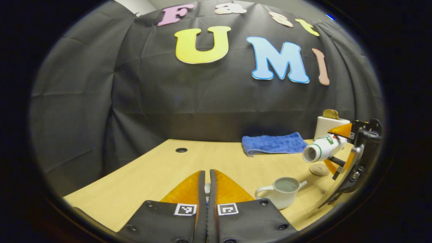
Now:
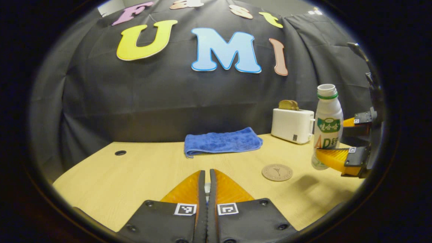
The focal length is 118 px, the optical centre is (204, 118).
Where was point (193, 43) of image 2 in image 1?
[250, 51]
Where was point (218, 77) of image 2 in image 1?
[274, 86]
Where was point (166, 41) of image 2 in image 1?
[226, 48]
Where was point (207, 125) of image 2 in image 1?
[263, 129]
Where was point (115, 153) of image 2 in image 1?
[176, 150]
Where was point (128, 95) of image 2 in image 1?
[192, 96]
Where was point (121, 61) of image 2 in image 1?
[182, 63]
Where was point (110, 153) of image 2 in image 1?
[171, 150]
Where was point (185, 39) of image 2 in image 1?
[242, 47]
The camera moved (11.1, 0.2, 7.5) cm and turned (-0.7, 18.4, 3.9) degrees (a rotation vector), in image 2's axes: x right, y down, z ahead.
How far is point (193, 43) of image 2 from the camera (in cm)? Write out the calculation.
Match in image 1: (250, 51)
Lens distortion: too large to triangulate
Depth ≈ 51.4 cm
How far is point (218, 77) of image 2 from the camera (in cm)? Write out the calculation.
Match in image 1: (274, 86)
Lens distortion: too large to triangulate
Depth ≈ 55.8 cm
